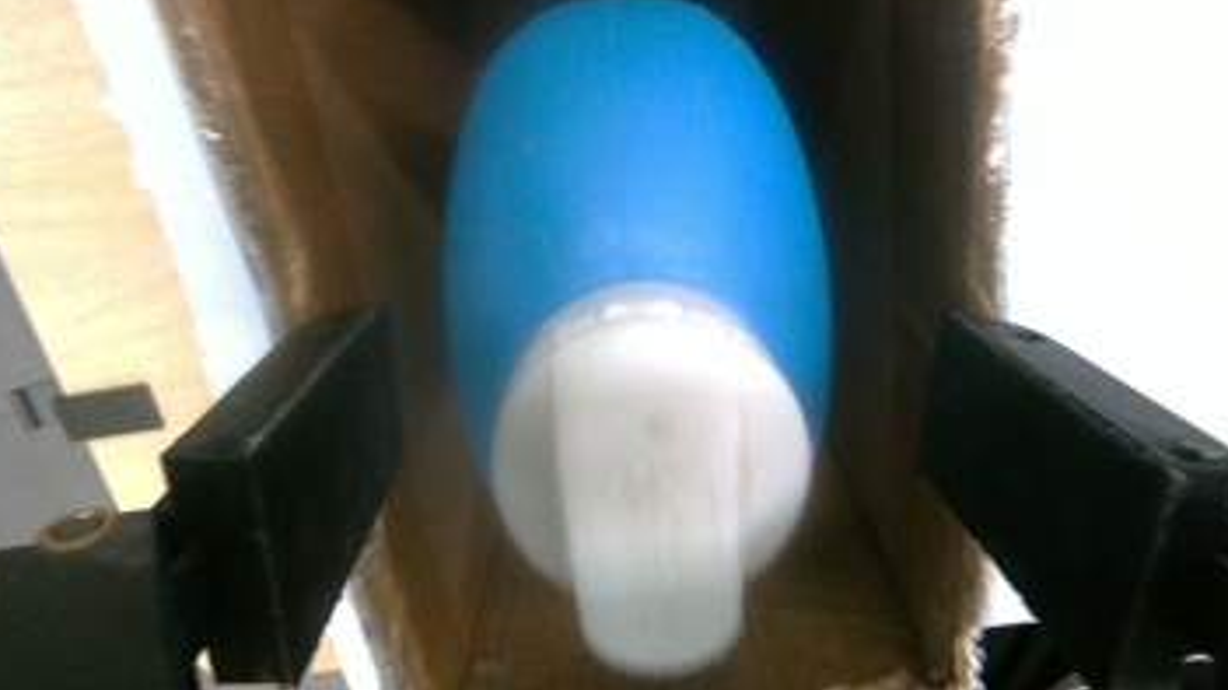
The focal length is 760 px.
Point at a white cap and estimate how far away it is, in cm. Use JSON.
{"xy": [652, 439], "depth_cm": 7.0}
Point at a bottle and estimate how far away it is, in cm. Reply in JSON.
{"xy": [638, 274], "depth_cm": 8.6}
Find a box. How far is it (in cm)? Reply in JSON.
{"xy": [341, 12], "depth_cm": 13.5}
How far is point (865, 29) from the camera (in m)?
0.128
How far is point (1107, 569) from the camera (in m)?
0.068
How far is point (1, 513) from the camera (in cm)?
114.5
